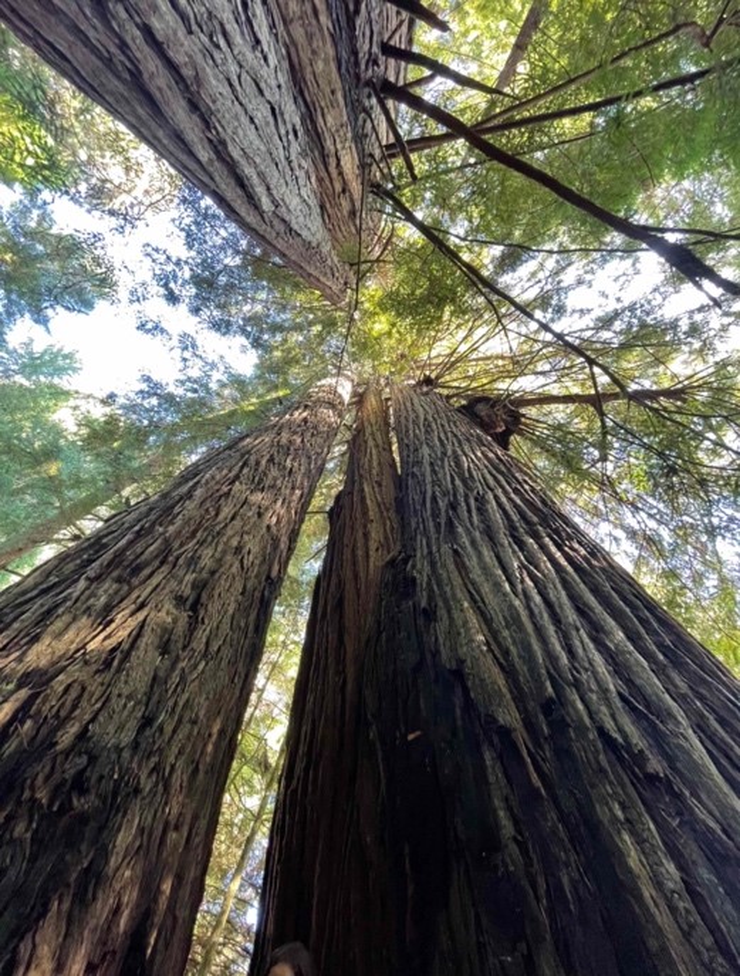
Between the bare branch at pixel (438, 68) and pixel (71, 810), which is at greater depth?
bare branch at pixel (438, 68)
Quick one: how much further out is pixel (642, 73) than pixel (138, 41) (m)? Leave out the unit.
1.24
How far would I have to move to get from the bare branch at pixel (438, 68) to pixel (138, 41) in a straight line (m)? Leave out the unit.
2.08
